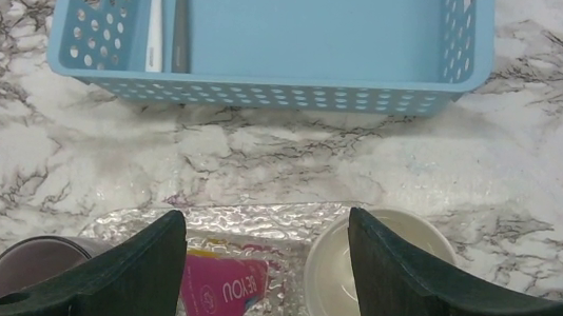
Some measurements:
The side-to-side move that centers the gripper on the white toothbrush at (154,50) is 0.105 m to the left.
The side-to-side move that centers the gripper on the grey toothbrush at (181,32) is 0.081 m to the left.
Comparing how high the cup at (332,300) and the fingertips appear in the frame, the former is lower.
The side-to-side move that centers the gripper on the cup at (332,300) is 0.033 m to the right.
